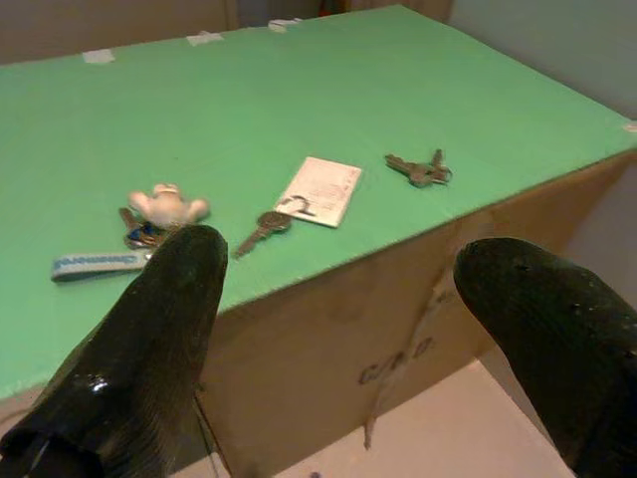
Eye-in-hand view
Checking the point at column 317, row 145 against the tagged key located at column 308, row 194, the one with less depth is the tagged key located at column 308, row 194.
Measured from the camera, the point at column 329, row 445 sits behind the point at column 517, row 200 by 347 millimetres.
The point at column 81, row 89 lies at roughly 471 millimetres from the camera.
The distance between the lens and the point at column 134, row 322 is 64 millimetres.
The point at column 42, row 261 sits 287 millimetres from the camera.
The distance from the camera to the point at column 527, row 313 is 77 millimetres.
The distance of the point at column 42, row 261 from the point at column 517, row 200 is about 369 millimetres.
